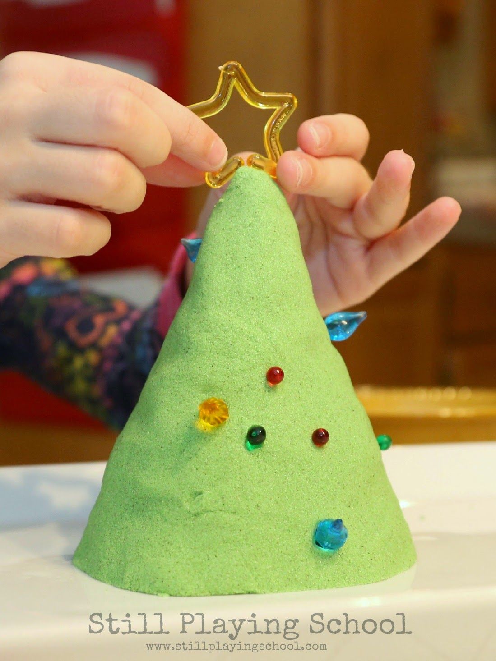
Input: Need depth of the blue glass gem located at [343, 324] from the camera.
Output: About 34 cm.
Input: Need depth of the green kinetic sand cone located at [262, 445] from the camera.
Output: About 30 cm.
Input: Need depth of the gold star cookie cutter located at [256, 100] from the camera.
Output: About 35 cm.
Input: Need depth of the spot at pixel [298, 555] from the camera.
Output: About 30 cm.
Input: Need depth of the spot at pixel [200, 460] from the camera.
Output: About 30 cm.
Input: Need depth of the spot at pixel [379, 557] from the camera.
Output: About 30 cm.
